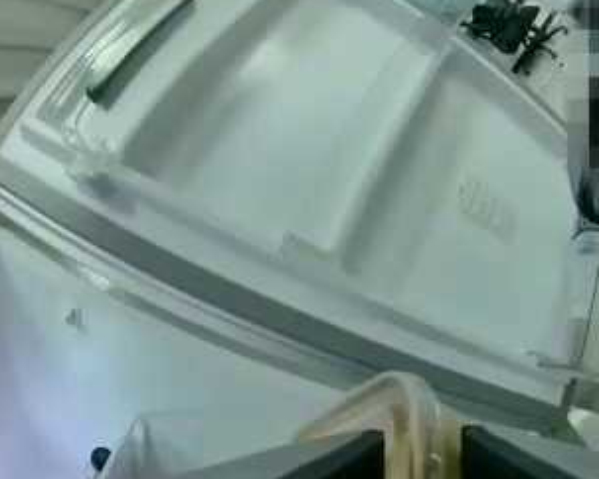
the depth at pixel [514, 177]?
0.337 meters
Quick one: depth of pixel [279, 284]?
0.274 meters
How far does the camera sit from pixel [514, 305]?
0.296 meters
In this picture, how far from the camera is pixel [250, 390]?
0.310 meters
Compute the depth of pixel [184, 323] in camera coordinates.
0.295 meters
